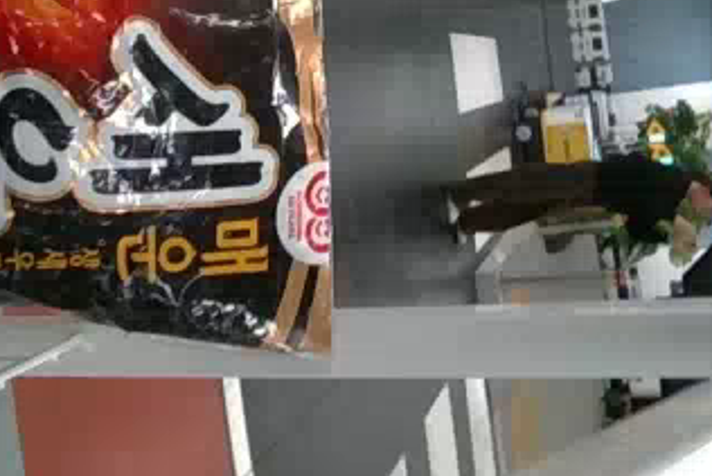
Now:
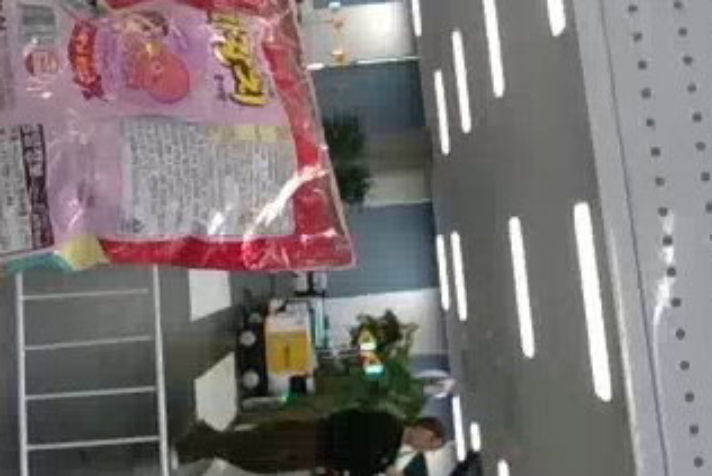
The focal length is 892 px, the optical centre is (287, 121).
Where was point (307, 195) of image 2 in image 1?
out of view
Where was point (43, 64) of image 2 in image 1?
out of view
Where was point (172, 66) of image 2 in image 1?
out of view
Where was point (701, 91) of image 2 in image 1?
out of view
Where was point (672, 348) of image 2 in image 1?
out of view
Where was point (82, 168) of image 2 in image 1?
out of view
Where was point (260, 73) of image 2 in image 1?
out of view
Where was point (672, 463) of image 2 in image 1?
out of view
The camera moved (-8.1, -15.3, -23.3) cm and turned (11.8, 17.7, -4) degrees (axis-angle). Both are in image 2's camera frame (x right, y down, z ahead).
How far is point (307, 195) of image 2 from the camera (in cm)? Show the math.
Match in image 1: out of view, so can't triangulate
Depth by eye: about 47.3 cm
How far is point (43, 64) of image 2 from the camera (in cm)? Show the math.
Match in image 1: out of view, so can't triangulate
Depth by eye: about 40.5 cm
